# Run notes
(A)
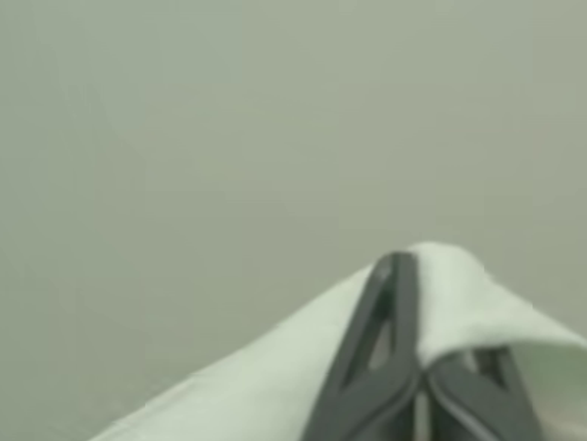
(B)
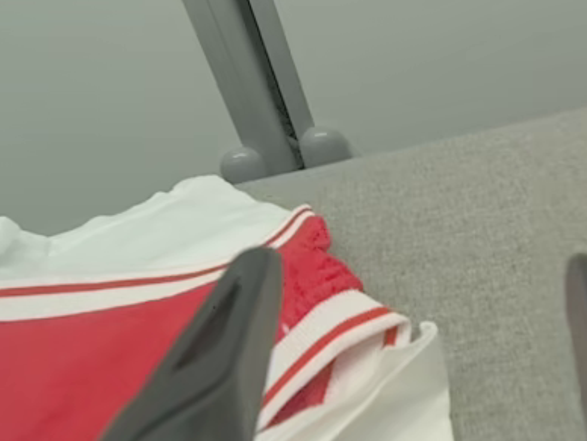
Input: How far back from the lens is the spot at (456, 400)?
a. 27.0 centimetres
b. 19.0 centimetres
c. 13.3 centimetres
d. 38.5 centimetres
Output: b.
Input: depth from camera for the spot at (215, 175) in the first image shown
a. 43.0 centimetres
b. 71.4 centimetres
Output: b.
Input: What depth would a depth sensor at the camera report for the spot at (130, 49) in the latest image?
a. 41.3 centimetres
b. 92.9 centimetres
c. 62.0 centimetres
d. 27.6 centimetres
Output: c.
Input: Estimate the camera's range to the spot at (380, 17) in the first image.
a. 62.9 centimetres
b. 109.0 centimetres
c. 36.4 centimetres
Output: a.
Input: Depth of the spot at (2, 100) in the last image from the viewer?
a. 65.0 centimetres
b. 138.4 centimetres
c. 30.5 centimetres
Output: a.
